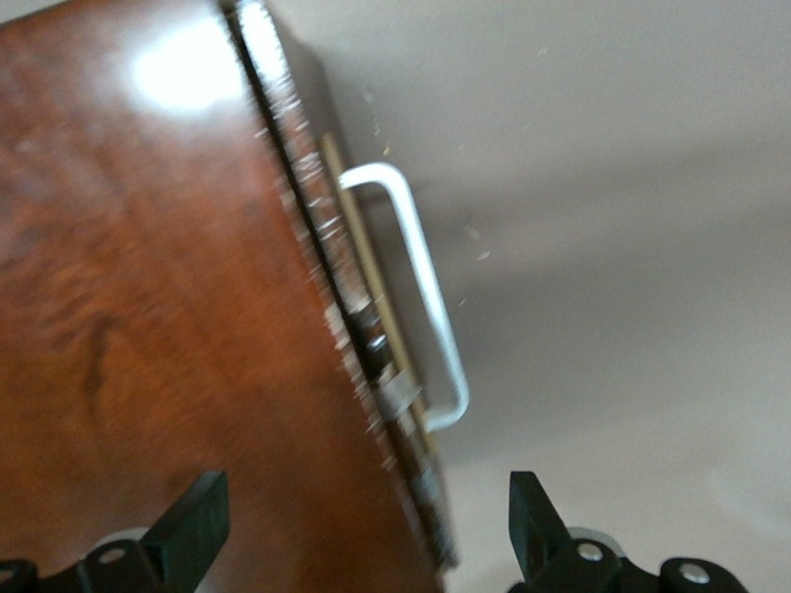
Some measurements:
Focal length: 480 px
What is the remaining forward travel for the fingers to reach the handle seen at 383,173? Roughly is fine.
Estimated 14 centimeters.

